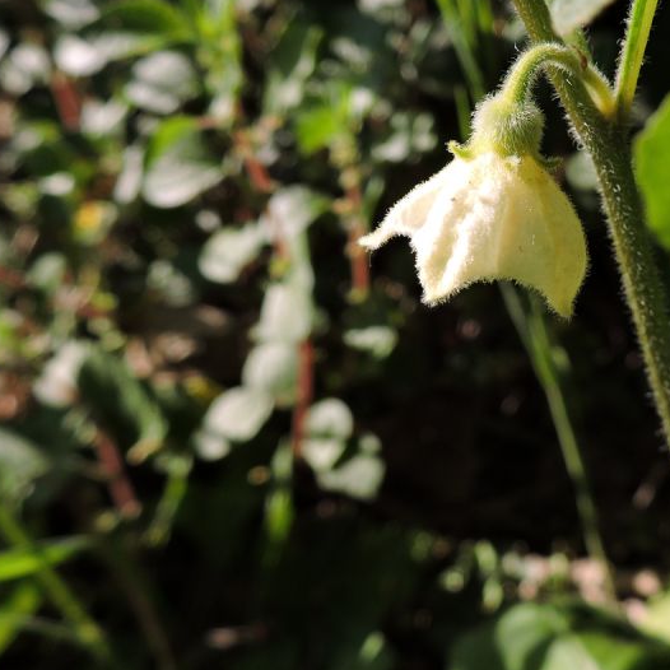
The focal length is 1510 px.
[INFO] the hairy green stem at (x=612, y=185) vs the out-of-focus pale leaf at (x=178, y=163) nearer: the hairy green stem
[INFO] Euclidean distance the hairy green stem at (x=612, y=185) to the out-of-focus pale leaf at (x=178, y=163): 10.9 cm
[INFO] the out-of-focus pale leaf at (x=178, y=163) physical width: 1.3 cm
